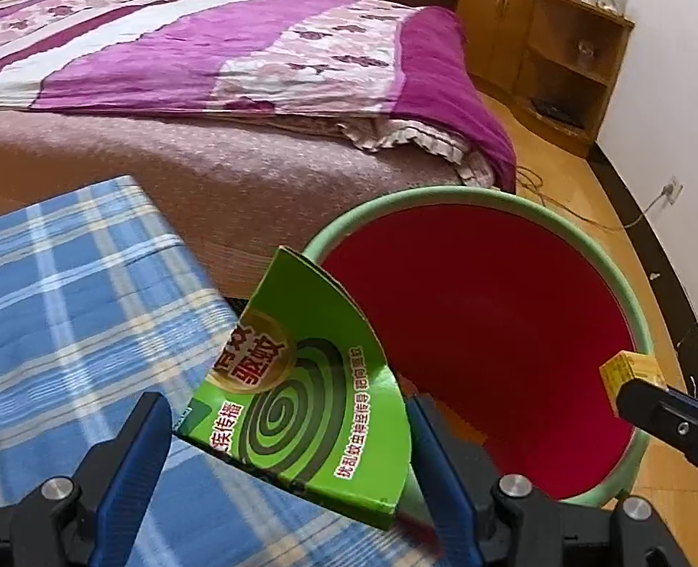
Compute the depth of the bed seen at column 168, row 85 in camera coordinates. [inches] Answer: Maybe 26.2 inches.
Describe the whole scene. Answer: A gripper holds a green box with a dark spiral and Chinese writing on it, near a large round bin with a red inside and a pale green rim. A blue plaid cloth is on the left, and part of another gripper holding a small yellow box is on the right. Behind them are a bed with purple and floral covers, a wooden cabinet and a white wall.
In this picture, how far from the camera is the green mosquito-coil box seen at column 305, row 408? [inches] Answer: That's 4.5 inches.
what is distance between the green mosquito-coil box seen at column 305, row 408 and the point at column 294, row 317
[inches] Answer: About 1.0 inches apart.
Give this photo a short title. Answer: Gripper holding a green box
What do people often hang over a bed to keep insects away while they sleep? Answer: A mosquito net
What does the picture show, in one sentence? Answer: It shows a gripper holding a green box with a spiral design beside a large red-lined bin in a bedroom.
